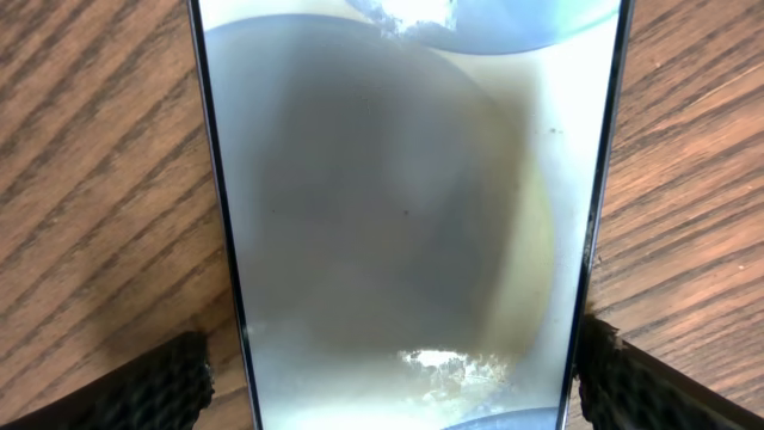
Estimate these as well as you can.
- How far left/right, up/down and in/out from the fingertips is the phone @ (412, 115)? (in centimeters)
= 0.7 right, 5.6 up and 0.8 forward
